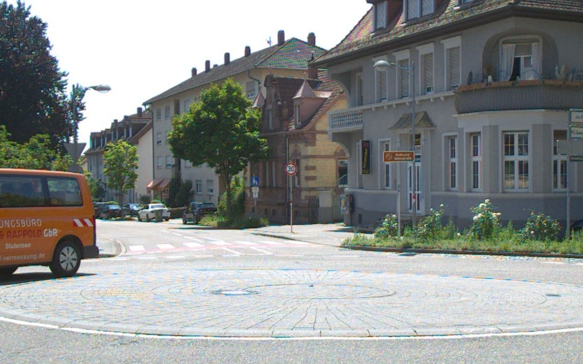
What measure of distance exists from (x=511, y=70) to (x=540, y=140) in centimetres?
700

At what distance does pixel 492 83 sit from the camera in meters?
31.5

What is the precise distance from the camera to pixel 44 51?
5489 centimetres

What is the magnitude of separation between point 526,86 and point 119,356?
85.5 feet

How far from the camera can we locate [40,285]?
14.0m

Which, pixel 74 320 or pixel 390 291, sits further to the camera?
pixel 390 291

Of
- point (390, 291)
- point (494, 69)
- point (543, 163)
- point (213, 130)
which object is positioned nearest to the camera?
point (390, 291)

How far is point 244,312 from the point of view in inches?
409

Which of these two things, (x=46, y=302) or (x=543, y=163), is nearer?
(x=46, y=302)

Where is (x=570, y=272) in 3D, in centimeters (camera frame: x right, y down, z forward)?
(604, 186, 1826)

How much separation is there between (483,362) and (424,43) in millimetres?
30965

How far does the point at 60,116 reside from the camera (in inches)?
2155

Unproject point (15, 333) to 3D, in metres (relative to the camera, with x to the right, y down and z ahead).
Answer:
(-2.94, 1.55, 9.30)

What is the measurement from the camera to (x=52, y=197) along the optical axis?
53.1 feet

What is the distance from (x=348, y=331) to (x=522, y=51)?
26.8 metres

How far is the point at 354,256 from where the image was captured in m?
22.7

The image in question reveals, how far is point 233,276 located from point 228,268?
2247 millimetres

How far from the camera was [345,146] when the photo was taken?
46172 mm

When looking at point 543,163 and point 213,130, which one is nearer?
point 543,163

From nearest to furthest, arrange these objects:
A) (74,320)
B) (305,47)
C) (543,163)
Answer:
(74,320)
(543,163)
(305,47)

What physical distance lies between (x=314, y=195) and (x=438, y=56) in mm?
18085

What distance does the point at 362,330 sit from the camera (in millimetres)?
8647

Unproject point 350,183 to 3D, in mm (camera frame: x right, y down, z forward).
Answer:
(3201, 48, 46287)
